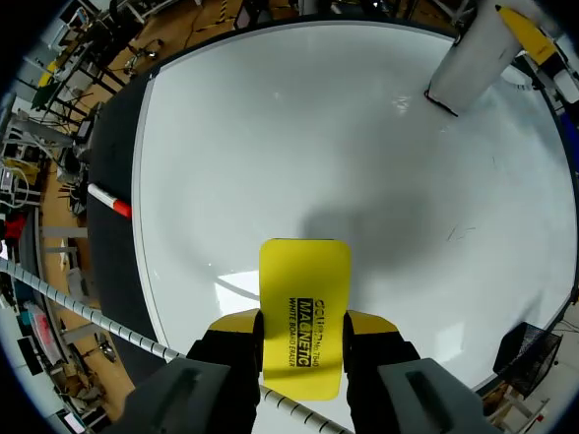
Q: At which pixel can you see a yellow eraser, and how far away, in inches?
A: (305,308), 4.0 in
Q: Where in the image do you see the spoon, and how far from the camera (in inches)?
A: No spoon in view
